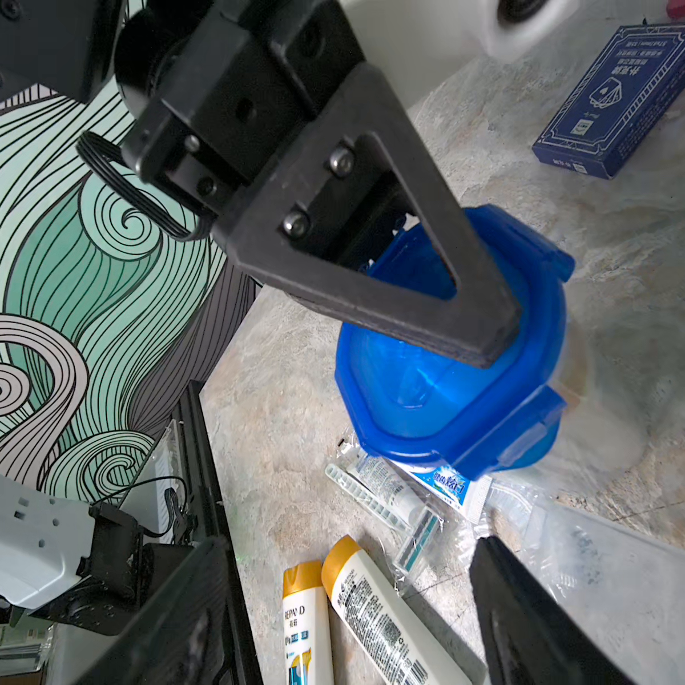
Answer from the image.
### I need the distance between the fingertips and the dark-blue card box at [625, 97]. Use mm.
I'd put it at 313 mm.

